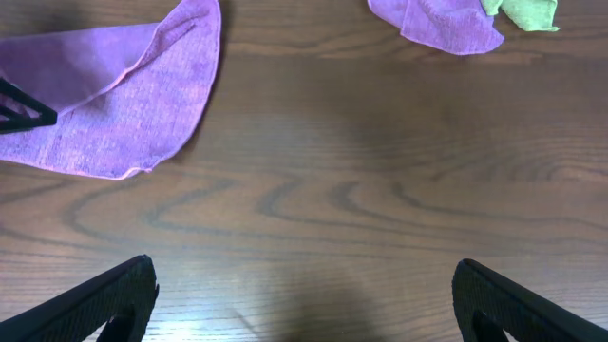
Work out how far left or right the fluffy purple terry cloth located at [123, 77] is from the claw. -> Approximately 239 mm left.
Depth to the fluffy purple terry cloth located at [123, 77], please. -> Somewhere near 408 mm.
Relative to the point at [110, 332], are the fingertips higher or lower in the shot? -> The fingertips are higher in the shot.
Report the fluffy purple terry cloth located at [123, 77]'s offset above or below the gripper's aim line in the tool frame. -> Shift 14 mm up to line up.
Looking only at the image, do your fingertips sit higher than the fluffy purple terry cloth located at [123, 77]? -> No.
